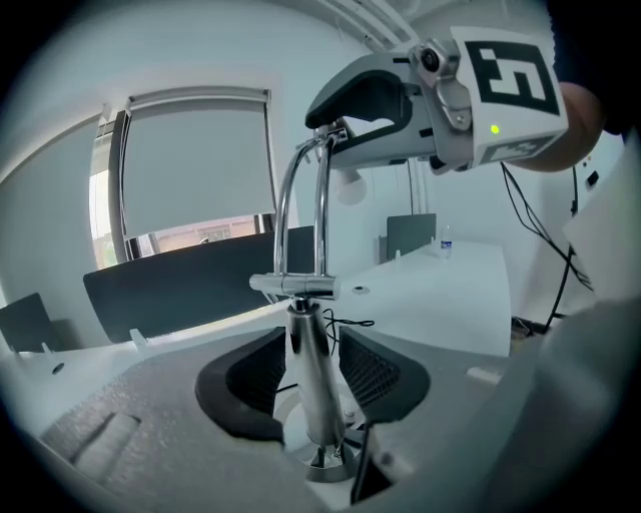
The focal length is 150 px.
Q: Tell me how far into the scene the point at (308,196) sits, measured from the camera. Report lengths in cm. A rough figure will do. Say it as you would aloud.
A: Sixty centimetres.
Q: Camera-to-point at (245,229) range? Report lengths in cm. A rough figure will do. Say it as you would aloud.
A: Eighty-three centimetres.
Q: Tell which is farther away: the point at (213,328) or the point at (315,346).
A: The point at (213,328).
